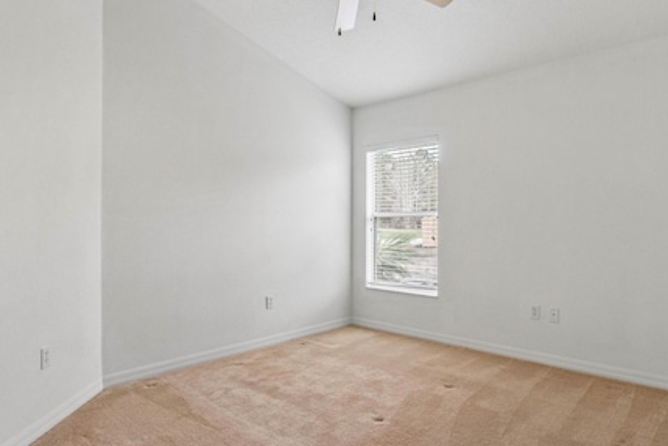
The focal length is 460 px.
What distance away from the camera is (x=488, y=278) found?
3.98 m

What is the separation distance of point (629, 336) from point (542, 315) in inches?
24.0

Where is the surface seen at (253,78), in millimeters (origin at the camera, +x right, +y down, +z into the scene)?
(-709, -1268, 4089)

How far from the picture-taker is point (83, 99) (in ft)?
9.58

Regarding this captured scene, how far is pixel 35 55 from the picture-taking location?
245 centimetres

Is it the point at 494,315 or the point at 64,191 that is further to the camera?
the point at 494,315

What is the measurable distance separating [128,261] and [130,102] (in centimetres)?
112

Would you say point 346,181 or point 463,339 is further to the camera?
point 346,181

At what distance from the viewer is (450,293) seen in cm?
424

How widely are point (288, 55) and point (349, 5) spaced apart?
169 centimetres

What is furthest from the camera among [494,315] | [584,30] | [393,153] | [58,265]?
[393,153]

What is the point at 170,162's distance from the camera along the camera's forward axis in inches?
139

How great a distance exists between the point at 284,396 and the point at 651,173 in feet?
9.54

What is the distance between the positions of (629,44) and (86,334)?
164 inches

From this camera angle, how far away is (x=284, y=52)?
414cm

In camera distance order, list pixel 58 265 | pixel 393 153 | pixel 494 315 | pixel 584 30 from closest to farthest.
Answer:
pixel 58 265, pixel 584 30, pixel 494 315, pixel 393 153

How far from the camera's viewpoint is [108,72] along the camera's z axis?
318 cm

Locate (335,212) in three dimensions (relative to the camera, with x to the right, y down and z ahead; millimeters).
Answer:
(22, -107, 4900)

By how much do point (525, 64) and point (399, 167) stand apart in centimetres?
155

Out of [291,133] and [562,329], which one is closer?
[562,329]

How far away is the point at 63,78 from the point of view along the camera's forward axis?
2707mm

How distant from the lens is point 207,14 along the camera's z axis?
147 inches

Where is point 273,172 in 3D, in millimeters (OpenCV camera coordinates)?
(-554, -465, 4265)
